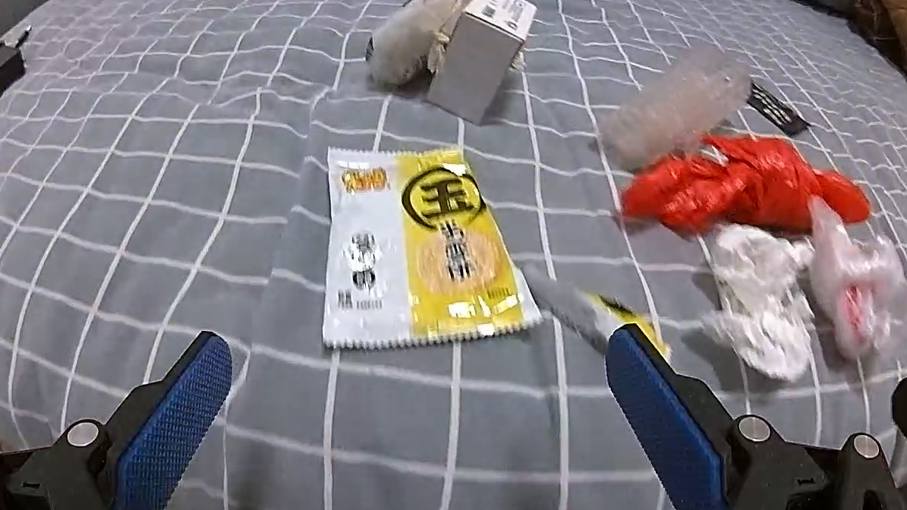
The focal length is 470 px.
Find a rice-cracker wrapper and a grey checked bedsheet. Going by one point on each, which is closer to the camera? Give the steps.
Rice-cracker wrapper: at (422, 267), depth ~ 20.6 cm
Grey checked bedsheet: at (140, 199), depth ~ 24.3 cm
Compare the depths: 20.6 < 24.3
Answer: rice-cracker wrapper
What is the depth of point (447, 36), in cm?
26.9
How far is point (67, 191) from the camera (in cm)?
24.0
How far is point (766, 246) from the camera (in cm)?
18.2
